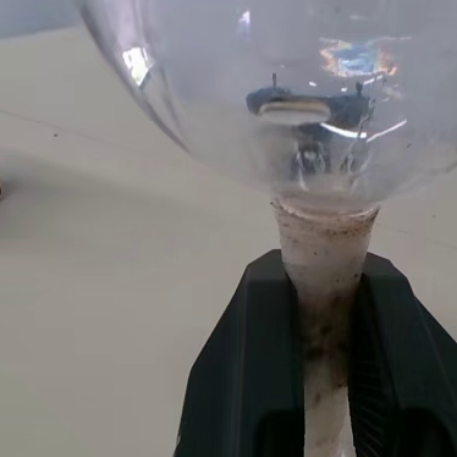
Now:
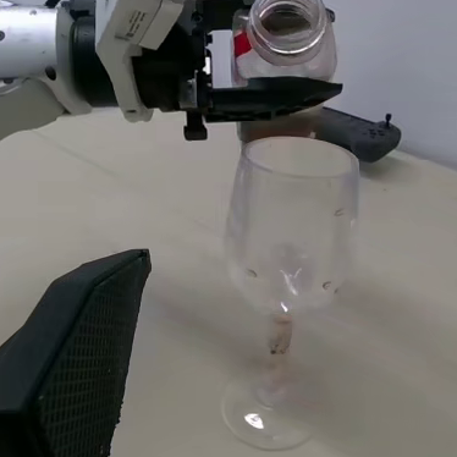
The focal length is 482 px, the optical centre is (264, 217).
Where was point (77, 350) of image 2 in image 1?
on the gripper
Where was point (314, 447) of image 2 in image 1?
out of view
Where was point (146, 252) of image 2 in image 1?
on the gripper
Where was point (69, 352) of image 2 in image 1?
on the gripper
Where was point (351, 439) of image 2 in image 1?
out of view
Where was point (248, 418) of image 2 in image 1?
out of view
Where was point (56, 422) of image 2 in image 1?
on the gripper
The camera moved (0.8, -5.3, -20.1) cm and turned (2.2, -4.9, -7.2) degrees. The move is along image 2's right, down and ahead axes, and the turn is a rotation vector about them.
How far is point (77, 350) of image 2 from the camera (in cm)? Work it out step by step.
In image 1: it moves with the camera, so can't triangulate
Depth ≈ 6.8 cm
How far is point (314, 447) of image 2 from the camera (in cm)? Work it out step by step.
In image 1: out of view, so can't triangulate
Depth ≈ 28.6 cm
